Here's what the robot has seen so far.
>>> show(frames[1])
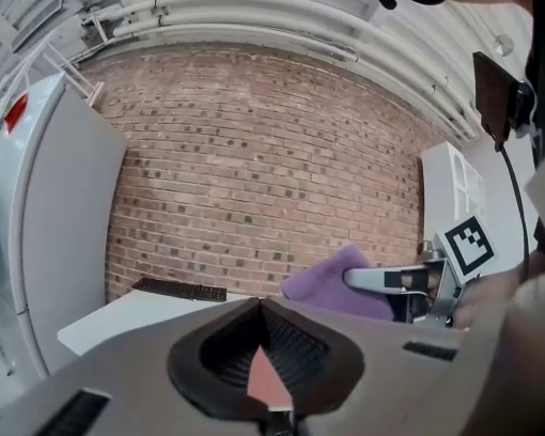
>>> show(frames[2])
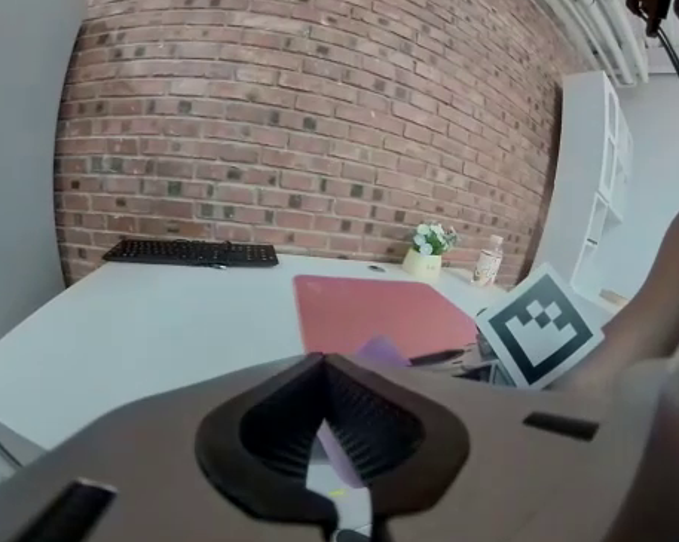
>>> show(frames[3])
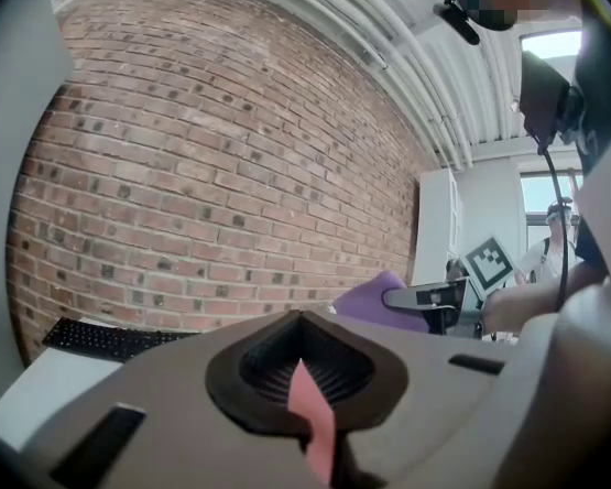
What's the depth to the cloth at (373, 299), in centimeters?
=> 25.9
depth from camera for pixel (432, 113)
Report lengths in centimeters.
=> 108.9
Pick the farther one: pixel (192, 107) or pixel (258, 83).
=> pixel (258, 83)
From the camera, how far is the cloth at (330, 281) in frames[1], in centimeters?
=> 21.3
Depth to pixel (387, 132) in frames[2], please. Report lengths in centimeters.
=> 64.3
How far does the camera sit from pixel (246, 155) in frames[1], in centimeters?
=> 86.3
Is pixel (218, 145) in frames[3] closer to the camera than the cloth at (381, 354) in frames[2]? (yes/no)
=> no
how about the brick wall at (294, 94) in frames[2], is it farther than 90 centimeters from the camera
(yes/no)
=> no
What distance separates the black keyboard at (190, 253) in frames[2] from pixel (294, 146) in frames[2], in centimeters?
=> 41.5
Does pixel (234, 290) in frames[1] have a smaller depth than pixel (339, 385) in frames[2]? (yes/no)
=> no
